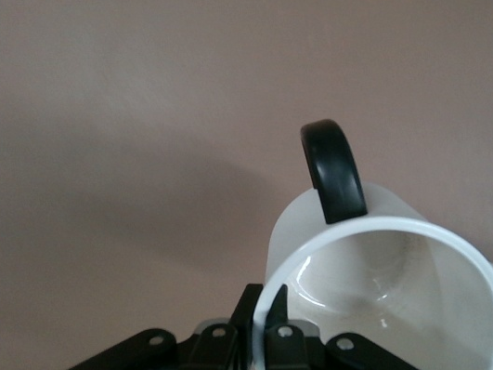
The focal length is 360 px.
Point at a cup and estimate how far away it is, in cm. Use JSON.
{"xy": [369, 270], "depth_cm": 20.1}
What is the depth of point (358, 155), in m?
0.386
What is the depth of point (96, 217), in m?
0.390
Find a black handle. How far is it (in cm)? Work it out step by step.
Position in the image: (330, 158)
Opposite edges: (319, 121), (346, 218)
Size in the image = √((346 − 319)² + (218 − 121)²) = 101 px
Actual size ≈ 3.8 cm
Distance = focal length × actual size / size in the image = 360 × 3.8 / 101 = 13.5 cm
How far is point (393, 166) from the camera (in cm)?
38.6
